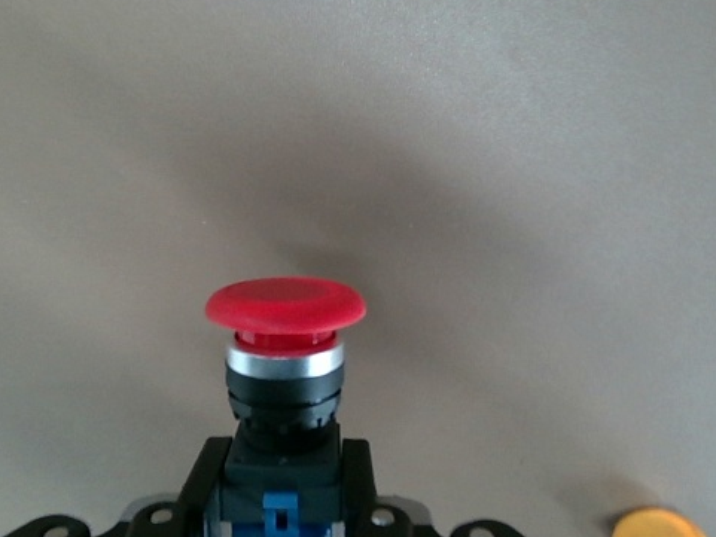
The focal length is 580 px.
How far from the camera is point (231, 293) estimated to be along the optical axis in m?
0.144

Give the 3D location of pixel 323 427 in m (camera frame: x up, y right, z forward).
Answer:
(-0.039, -0.009, 0.142)

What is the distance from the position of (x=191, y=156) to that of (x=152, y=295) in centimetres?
6.8

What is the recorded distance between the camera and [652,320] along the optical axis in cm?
25.2

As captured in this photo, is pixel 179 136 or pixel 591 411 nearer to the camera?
pixel 179 136

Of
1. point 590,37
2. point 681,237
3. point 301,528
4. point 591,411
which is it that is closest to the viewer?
point 301,528

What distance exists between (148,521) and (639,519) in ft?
0.808

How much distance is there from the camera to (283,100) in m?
0.234

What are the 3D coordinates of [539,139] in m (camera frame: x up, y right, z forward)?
(0.051, 0.072, 0.232)

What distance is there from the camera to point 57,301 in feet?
0.877

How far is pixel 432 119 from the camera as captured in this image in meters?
0.232

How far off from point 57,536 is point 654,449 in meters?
0.255

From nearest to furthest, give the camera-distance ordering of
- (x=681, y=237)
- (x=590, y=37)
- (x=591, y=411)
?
(x=590, y=37)
(x=681, y=237)
(x=591, y=411)

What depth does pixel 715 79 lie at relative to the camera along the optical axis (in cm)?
22.2

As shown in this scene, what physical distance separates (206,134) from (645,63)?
0.573 ft

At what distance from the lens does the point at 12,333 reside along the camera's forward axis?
0.274m

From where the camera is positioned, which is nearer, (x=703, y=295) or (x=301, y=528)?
(x=301, y=528)

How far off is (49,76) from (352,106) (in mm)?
129

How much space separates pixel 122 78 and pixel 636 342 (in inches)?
9.71

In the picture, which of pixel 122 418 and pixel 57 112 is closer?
pixel 57 112

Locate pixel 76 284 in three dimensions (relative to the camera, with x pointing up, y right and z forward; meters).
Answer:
(-0.008, -0.133, 0.264)

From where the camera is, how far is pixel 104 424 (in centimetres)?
28.6

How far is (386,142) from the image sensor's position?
9.29 inches
